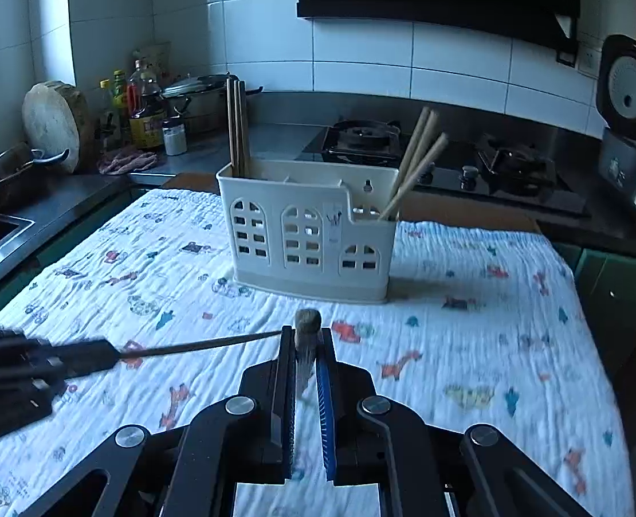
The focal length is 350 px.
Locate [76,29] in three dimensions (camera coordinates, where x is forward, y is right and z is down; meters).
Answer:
(0.731, -0.745, -0.714)

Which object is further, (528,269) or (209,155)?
(209,155)

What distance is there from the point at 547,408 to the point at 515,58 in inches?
41.75

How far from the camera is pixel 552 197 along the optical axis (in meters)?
0.725

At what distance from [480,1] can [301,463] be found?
1161 mm

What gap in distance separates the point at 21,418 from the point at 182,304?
295 mm

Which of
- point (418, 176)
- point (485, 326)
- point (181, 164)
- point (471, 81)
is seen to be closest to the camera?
point (418, 176)

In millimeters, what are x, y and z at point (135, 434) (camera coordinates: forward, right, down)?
(65, -41, 40)

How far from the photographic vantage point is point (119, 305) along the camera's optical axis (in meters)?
0.387

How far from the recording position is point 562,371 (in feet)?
1.000

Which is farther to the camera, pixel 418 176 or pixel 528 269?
pixel 528 269

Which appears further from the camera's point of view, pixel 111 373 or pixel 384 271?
pixel 384 271

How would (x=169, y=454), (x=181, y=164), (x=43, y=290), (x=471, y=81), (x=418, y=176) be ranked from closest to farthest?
(x=169, y=454), (x=418, y=176), (x=43, y=290), (x=181, y=164), (x=471, y=81)

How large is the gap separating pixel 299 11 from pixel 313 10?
0.151 ft

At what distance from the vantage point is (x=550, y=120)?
934 mm

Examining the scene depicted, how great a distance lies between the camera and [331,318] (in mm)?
383

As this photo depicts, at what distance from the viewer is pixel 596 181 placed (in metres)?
0.834

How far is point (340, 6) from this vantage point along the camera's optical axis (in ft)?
2.865

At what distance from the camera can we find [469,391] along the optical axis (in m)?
0.295

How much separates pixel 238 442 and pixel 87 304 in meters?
0.422

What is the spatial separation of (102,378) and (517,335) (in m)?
0.452

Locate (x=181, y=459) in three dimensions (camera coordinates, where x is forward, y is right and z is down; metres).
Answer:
(0.061, -0.028, 0.042)

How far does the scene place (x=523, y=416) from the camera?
26.4 cm
